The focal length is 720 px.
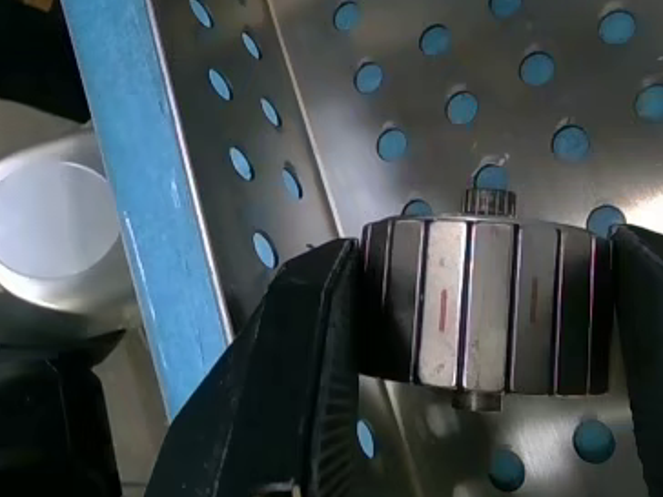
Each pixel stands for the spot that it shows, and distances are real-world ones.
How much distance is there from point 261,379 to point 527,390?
0.03 m

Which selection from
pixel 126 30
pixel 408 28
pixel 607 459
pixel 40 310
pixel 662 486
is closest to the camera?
pixel 662 486

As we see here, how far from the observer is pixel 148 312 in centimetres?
17.0

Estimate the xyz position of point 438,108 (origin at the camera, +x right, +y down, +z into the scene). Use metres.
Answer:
(0.020, -0.027, 0.134)

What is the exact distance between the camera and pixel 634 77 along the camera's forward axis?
0.383 feet

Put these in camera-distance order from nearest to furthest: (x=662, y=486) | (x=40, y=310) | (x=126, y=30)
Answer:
(x=662, y=486) < (x=126, y=30) < (x=40, y=310)

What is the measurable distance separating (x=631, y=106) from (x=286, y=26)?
0.07 metres

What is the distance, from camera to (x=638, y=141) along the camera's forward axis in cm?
11.6

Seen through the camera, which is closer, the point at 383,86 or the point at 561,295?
the point at 561,295

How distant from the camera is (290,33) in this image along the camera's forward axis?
0.501 ft

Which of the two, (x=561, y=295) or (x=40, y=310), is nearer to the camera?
(x=561, y=295)

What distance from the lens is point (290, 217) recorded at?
13.1 cm

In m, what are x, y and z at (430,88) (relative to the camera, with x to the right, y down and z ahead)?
(0.019, -0.031, 0.136)

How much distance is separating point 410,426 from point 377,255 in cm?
4.7

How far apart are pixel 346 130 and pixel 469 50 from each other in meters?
0.03

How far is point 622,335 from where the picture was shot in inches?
3.67

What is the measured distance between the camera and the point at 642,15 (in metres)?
0.12

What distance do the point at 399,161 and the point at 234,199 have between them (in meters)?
0.04

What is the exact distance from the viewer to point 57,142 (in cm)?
34.5

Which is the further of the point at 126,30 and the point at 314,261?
the point at 126,30

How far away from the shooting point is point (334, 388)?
7.3 centimetres

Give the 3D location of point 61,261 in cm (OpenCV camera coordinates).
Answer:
(-11.6, 0.5, 32.3)

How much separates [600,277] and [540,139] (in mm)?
40
